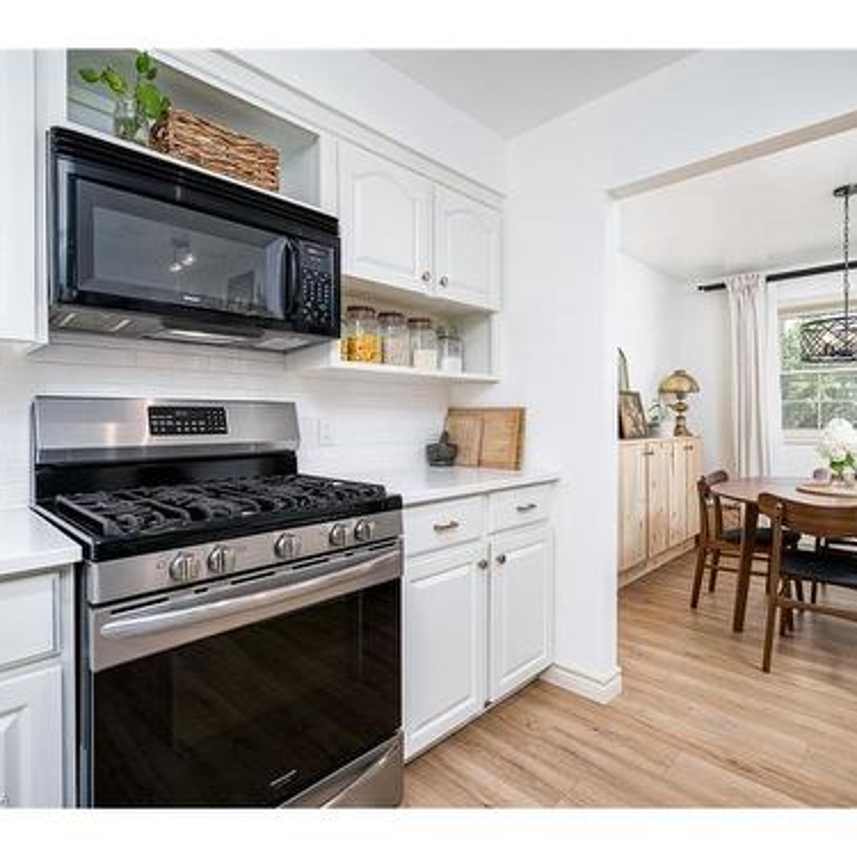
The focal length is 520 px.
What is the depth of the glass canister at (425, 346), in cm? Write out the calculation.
Endpoints: (422, 317), (424, 370)
Physical span ~ 22.5 cm
Span in the image = sqrt((424 - 422)**2 + (370 - 317)**2) = 53 px
Distance from the camera = focal length * physical span / span in the image = 520 * 22.5 / 53 = 220.8 cm
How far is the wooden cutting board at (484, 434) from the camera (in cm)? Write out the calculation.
Endpoints: (443, 430), (525, 430)
Physical span ~ 37.4 cm
Span in the image = 525 - 443 = 82 px
Distance from the camera = focal length * physical span / span in the image = 520 * 37.4 / 82 = 237.2 cm
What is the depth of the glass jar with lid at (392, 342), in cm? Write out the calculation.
Endpoints: (392, 311), (397, 366)
Physical span ~ 22.0 cm
Span in the image = sqrt((397 - 392)**2 + (366 - 311)**2) = 55 px
Distance from the camera = focal length * physical span / span in the image = 520 * 22.0 / 55 = 208.0 cm
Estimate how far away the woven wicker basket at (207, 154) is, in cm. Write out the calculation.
Endpoints: (152, 125), (281, 178)
Physical span ~ 38.8 cm
Span in the image = sqrt((281 - 152)**2 + (178 - 125)**2) = 139 px
Distance from the camera = focal length * physical span / span in the image = 520 * 38.8 / 139 = 145.2 cm
